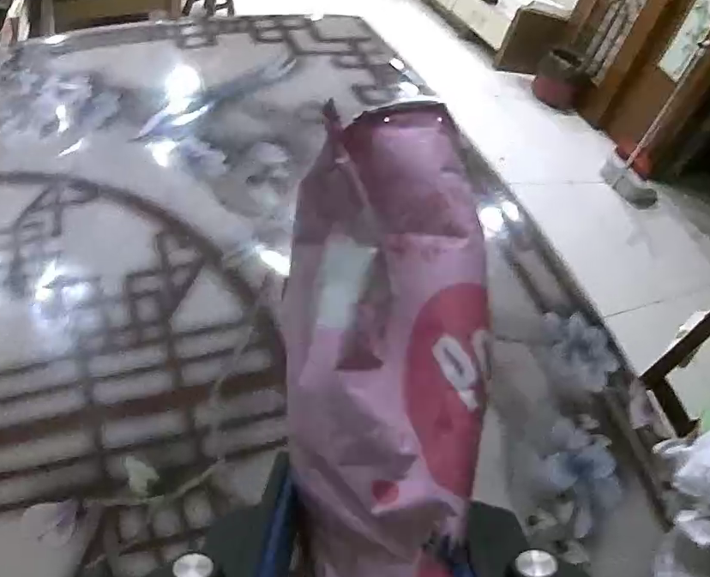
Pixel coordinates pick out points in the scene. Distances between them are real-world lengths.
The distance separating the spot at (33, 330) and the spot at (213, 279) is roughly 114 mm.
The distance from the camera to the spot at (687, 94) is 1832 mm.
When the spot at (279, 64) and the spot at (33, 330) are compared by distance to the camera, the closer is the spot at (33, 330).
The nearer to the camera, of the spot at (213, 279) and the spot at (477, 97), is the spot at (213, 279).
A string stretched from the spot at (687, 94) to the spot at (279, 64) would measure 2101 mm.
